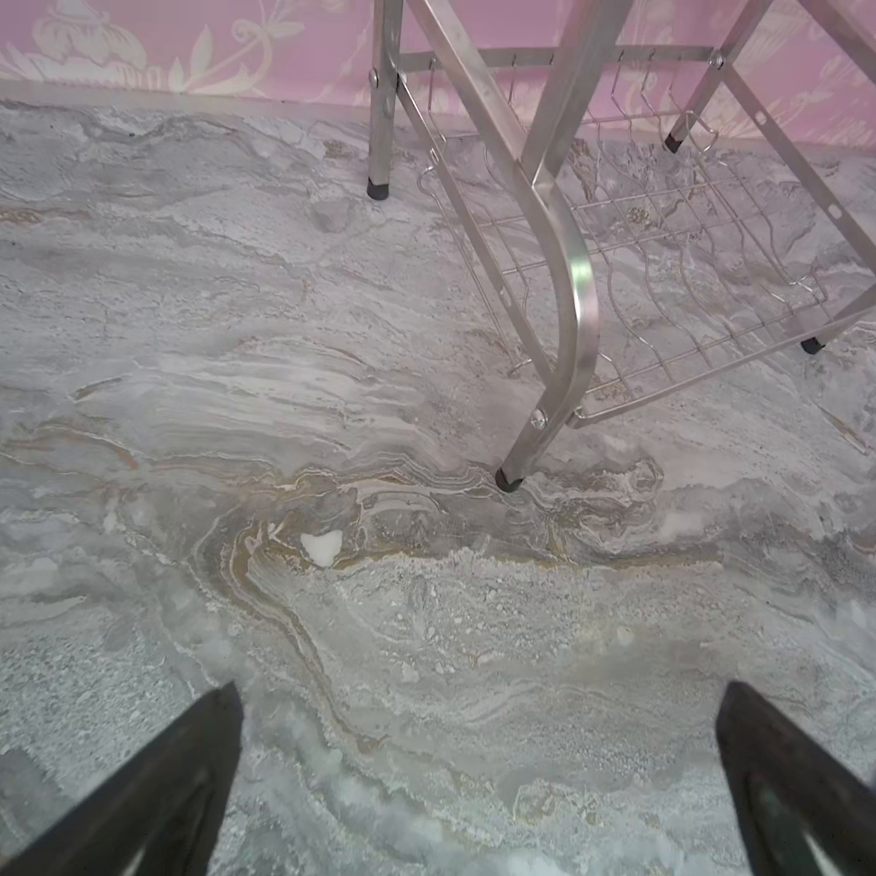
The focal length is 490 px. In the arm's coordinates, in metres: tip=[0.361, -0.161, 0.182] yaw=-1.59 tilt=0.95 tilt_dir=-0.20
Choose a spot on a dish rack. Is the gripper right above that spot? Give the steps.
Dish rack: at (609, 211)
Spot straight below the gripper: (385, 701)
Offset right in the image ≈ 0.166 m
Offset up in the image ≈ 0.357 m
Image right, in the arm's axes = (cos(yaw), sin(yaw)) = (cos(-1.59), sin(-1.59)) = (-0.019, -1.000)
Image up, in the arm's axes = (-sin(yaw), cos(yaw)) = (1.000, -0.019)
Move = offset right * image right + offset up * image up = 0.166 * (-0.019, -1.000) + 0.357 * (1.000, -0.019) = (0.354, -0.173) m
Target = tip + move = (0.361, -0.161) + (0.354, -0.173) = (0.715, -0.334) m
Distance to move = sqrt(0.354^2 + (-0.173)^2) = 0.394 m
Lined up (within 0.02 m)? 0.394 >= 0.02, so no
